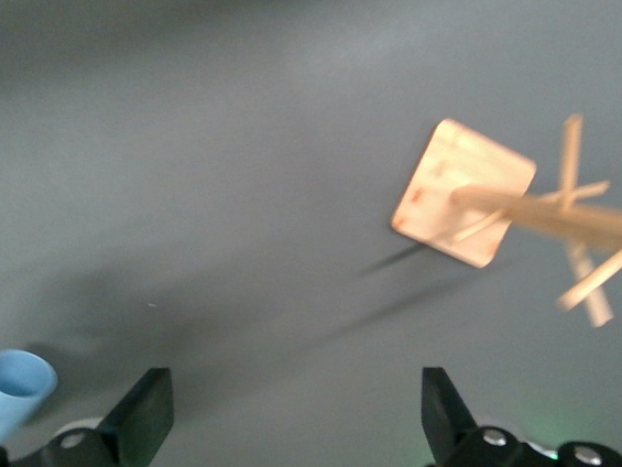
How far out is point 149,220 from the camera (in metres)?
0.556

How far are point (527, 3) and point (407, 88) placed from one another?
0.643ft

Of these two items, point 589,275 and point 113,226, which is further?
point 113,226

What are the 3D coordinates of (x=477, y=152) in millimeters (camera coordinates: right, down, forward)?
(228, -111, 579)

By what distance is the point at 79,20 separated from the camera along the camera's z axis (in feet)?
1.648

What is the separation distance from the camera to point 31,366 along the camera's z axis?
1.814 feet

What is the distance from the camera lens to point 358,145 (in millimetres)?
566

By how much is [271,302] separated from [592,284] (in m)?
0.402

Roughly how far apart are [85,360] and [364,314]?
1.282 ft

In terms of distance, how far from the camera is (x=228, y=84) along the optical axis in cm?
53.4

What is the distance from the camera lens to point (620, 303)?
2.161 feet

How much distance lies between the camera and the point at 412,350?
63.3 cm

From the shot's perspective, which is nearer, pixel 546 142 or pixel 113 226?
pixel 113 226

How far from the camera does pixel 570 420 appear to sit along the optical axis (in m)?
0.690

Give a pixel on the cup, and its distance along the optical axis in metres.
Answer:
[6,393], 0.514 metres

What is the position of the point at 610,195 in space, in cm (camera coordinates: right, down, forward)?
(44.6, -5.7, 62.2)

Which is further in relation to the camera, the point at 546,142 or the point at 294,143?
the point at 546,142

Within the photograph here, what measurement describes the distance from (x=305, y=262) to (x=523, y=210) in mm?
283
